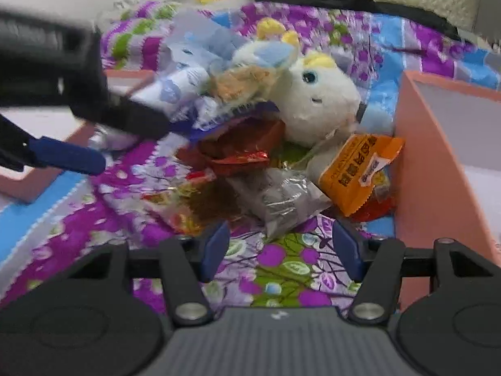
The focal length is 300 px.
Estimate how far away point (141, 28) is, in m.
0.714
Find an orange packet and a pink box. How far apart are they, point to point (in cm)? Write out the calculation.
Orange packet: pixel (347, 182), depth: about 28.3 cm
Pink box: pixel (482, 151), depth: about 36.7 cm
Gap across the image: about 23.1 cm
Depth gap = 36.7 - 28.3 = 8.4 cm
Total distance = sqrt(gap across the image^2 + depth gap^2) = sqrt(23.1^2 + 8.4^2) = 24.6 cm
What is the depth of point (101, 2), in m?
1.443
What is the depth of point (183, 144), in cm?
36.9
